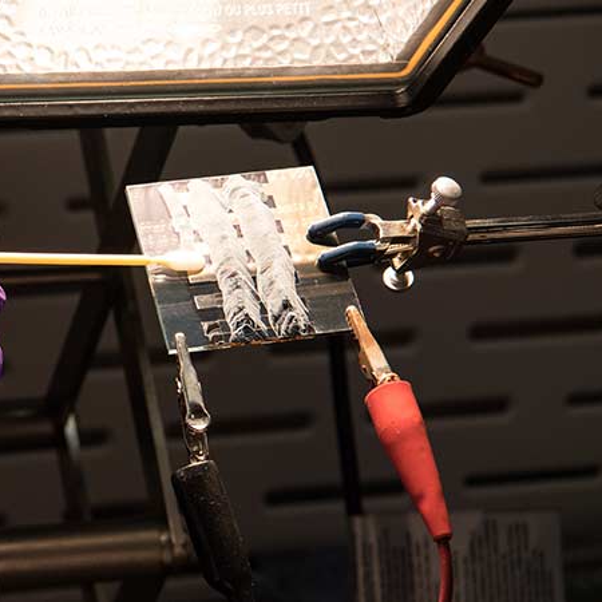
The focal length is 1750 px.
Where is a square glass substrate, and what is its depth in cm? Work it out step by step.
Pixel: (236, 253)
Opposite edges: (129, 202), (343, 309)
Size in the image = √((343 - 129)² + (309 - 202)²) = 239 px
Physical size ≈ 7.5 cm
Distance from the camera = focal length × physical size / size in the image = 1750 × 7.5 / 239 = 54.9 cm
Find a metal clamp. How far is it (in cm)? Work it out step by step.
Pixel: (397, 236)
Opposite edges: (317, 257), (464, 220)
Size in the image = √((464 - 317)² + (257 - 220)²) = 152 px
Physical size ≈ 4.7 cm
Distance from the camera = focal length × physical size / size in the image = 1750 × 4.7 / 152 = 54.1 cm
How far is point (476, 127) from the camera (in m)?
0.791
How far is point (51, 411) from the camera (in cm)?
76.2
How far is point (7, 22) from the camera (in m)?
0.523
